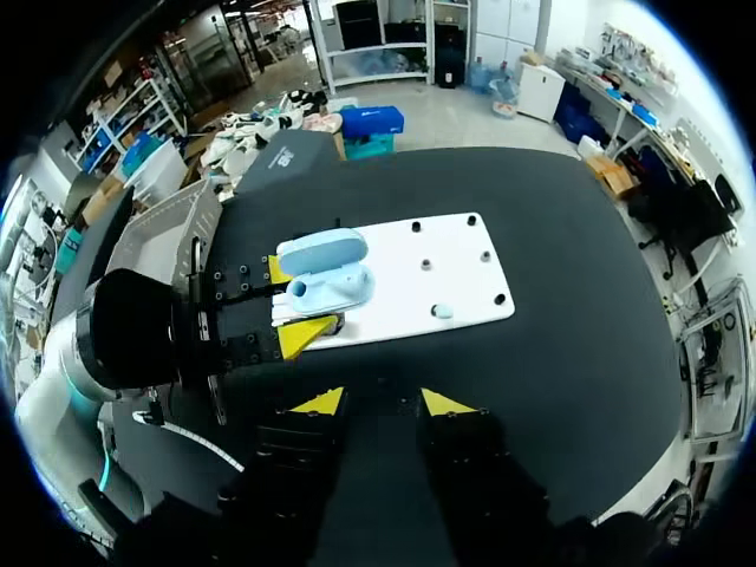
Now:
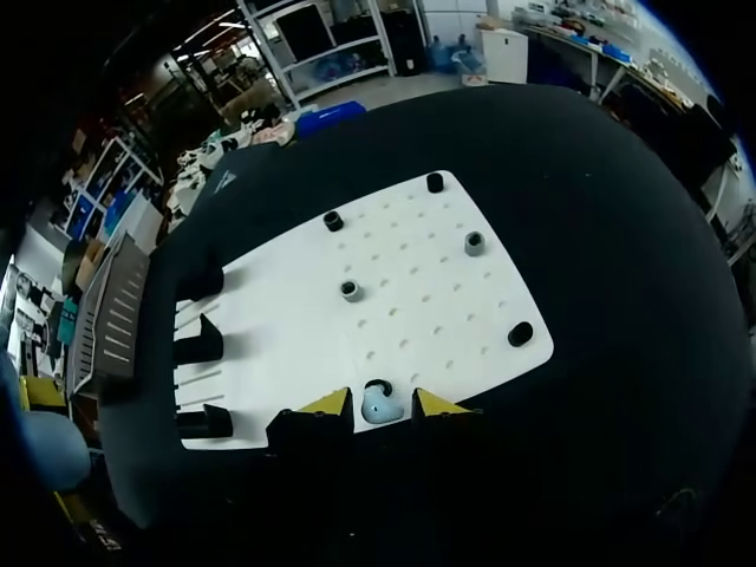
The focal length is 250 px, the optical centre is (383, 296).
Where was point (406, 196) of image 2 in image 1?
[453, 223]
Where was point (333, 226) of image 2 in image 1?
[415, 230]
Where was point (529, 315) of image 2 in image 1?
[505, 294]
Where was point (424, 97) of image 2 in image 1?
[470, 149]
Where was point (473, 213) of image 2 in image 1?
[488, 242]
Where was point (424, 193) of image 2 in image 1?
[464, 224]
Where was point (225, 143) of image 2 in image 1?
[281, 120]
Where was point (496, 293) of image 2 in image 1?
[491, 281]
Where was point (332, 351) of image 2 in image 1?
[412, 292]
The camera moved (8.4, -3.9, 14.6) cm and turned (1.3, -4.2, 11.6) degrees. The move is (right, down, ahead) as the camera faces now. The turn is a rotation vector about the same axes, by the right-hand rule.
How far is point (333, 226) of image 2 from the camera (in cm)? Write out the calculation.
Same point in image 1: (415, 230)
Lens distortion: small
Corrected for the turn = (415, 230) rotated by (-1.3, 4.2, -11.6) degrees = (420, 228)
Parallax in x = 420 − 333 = 87 px
Pixels from centre = 420 − 383 = 37 px
Depth = (focal length × move right − pixels from centre × move ahead) / parallax = (250 × 8.4 − 37 × 14.6) / 87 = (2100 − 540.2) / 87 = 1559.8 / 87 = 17.9 cm
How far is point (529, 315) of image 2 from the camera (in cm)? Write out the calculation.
Same point in image 1: (505, 294)
Lens distortion: too large to triangulate
Estimated depth ≈ 12.4 cm
